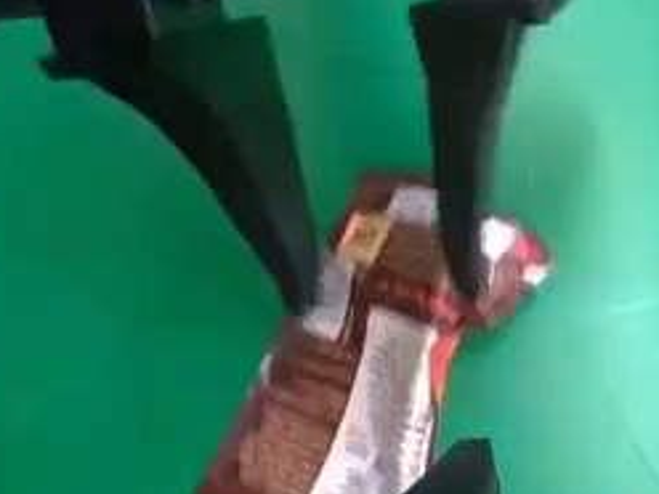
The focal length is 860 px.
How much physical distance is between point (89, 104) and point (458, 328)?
5.83 inches

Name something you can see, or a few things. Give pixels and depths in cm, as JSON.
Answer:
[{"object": "brown sachet", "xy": [352, 375], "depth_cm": 25.9}]

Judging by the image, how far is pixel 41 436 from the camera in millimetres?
285

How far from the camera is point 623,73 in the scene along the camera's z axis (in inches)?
11.29

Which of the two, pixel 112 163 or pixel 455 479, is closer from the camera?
pixel 455 479

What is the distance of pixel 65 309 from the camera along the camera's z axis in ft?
0.971

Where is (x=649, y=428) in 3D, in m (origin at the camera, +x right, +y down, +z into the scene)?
(0.099, 0.056, 0.250)

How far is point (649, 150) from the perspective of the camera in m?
0.277

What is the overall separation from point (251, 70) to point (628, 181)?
0.420 feet

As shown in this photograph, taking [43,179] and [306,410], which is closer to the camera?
[306,410]

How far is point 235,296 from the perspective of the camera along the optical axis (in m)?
0.287

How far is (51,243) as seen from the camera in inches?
11.95

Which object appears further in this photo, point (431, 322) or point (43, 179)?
point (43, 179)

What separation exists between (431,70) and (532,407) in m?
0.122

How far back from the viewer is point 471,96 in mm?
186

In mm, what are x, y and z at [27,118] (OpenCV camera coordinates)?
(-96, -41, 318)

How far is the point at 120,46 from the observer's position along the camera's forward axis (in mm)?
193

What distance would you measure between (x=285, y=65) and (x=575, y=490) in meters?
0.171
